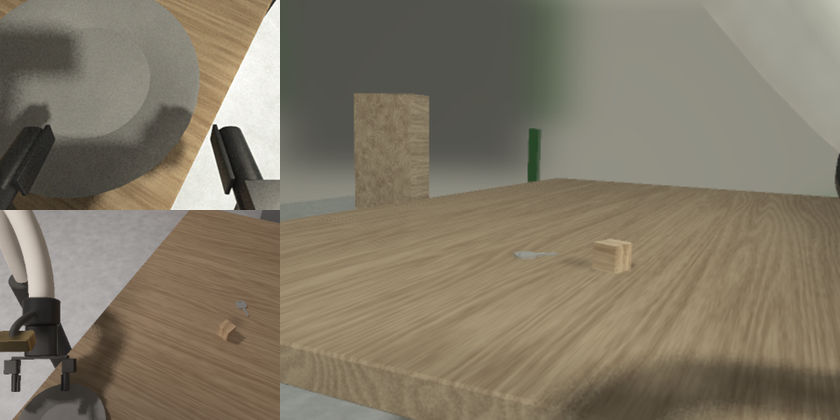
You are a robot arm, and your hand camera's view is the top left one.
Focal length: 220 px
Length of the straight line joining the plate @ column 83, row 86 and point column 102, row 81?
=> Around 1.5 cm, point to point.
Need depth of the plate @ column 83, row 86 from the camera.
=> Estimated at 17.5 cm.
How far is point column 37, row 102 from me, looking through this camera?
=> 17.3 cm from the camera.
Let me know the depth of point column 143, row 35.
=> Roughly 18.3 cm.
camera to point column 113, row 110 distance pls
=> 16.8 cm from the camera.
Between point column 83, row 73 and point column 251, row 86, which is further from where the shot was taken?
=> I'd go with point column 251, row 86.
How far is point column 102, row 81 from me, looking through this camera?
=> Its depth is about 17.6 cm.
